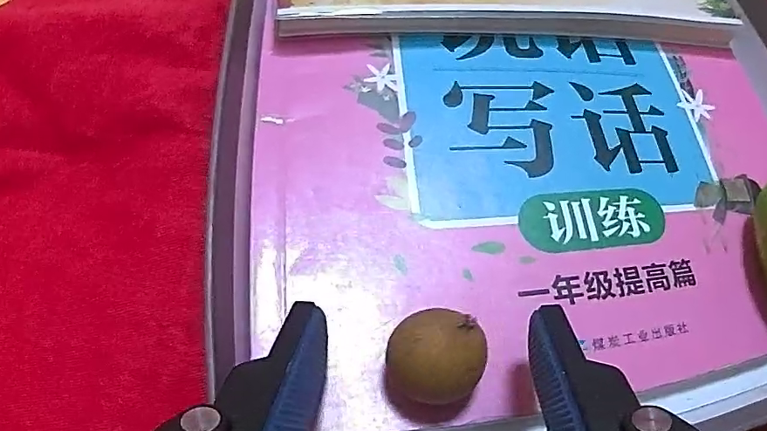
(1) If the two vertical halves of the frame changed places, would the part of the shallow grey tray near x=243, y=70 be found to the left of the centre line?
Solution: no
(2) If the right half of the photo were blacked out, could you still see the part of the shallow grey tray near x=243, y=70?
Solution: yes
